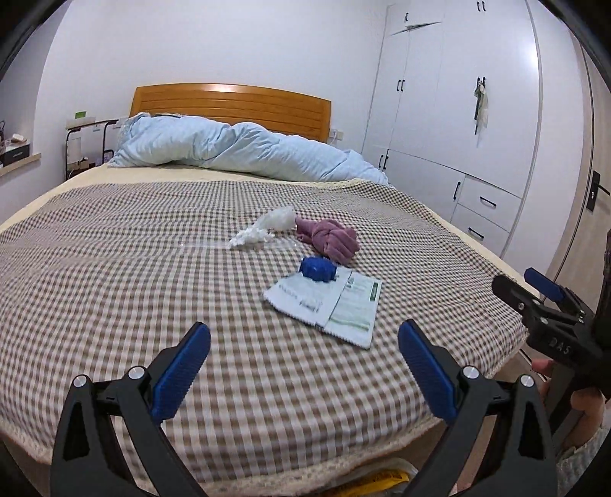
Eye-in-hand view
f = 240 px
Query: What's the spatial distance between pixel (321,117) and pixel (438,244)? In centimeters, please. No need to be exact. Return JSON.
Result: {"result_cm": 177}
Query: Range to pixel (321,117)? In centimeters, please. No need to be exact. Return JSON.
Result: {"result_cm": 185}
Query: Range to pixel (193,154)? In centimeters, please. No need to be exact. Return JSON.
Result: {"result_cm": 94}
Query: In this picture, how far from the camera is pixel (340,67)? In centimeters, please. No need to be exact. Return JSON.
Result: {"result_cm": 168}
Query: depth from camera for pixel (148,265)
In centimeters, please. No need to be exact. Return JSON.
Result: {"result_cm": 27}
Query: Going by depth from the camera, is pixel (438,244) the nearer one relative to pixel (387,341)? Return JSON.
Result: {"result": false}
